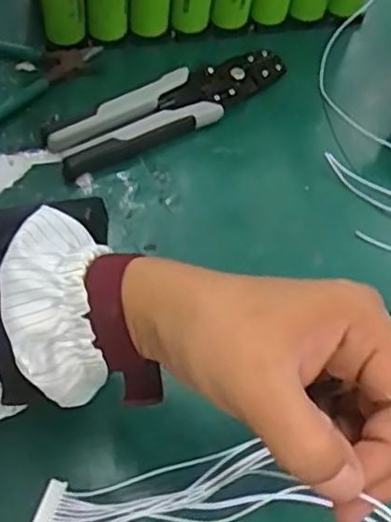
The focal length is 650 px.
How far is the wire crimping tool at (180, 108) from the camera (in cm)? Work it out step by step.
Edge pixels: (50, 151), (279, 56)
Physical span parallel to the image plane ≈ 18.8 cm
Apparent span = √((279 - 50)² + (151 - 56)²) = 248 px
Distance = focal length × physical span / apparent span = 650 × 18.8 / 248 = 49.3 cm
